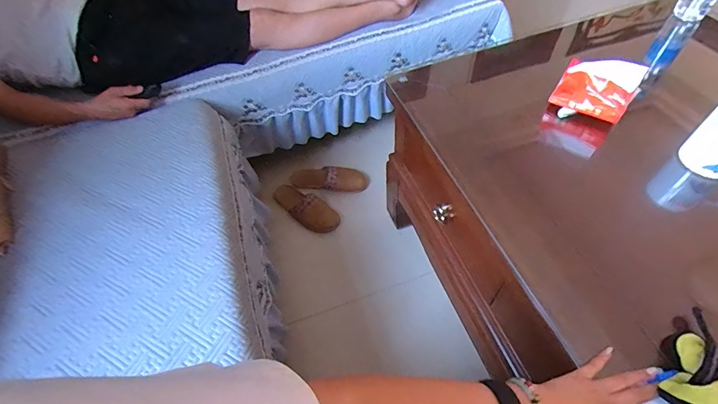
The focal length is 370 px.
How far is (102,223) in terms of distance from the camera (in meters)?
0.771

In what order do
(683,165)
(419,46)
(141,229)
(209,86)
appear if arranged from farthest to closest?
1. (419,46)
2. (209,86)
3. (141,229)
4. (683,165)

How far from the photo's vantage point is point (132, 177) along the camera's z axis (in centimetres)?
83.1

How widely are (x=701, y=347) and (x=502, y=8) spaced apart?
1.068m

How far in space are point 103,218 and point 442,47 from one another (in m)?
1.045

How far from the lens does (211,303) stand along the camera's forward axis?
25.83 inches

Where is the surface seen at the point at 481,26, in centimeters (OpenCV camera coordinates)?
(39.3, -56.1, 118.6)

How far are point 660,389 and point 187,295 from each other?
68.6 cm

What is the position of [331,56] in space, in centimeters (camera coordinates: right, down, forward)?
(-8.2, -43.4, 110.6)

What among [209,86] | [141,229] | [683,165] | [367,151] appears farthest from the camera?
[367,151]

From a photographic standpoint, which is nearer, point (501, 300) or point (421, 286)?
point (501, 300)

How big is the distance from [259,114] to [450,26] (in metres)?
0.649

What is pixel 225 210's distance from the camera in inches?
30.80

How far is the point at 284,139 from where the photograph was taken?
1.283 m

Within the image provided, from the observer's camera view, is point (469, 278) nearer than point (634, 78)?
No

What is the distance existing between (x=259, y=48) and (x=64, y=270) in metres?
0.736

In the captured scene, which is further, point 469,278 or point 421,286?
point 421,286

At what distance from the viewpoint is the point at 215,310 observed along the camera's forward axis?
648 mm

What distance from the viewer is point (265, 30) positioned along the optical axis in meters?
1.049

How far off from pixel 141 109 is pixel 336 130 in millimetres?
602

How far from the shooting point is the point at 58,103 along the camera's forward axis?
94.5cm

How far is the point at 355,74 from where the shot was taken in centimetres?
115.3

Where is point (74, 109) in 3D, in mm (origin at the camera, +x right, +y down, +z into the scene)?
(-712, -232, 925)
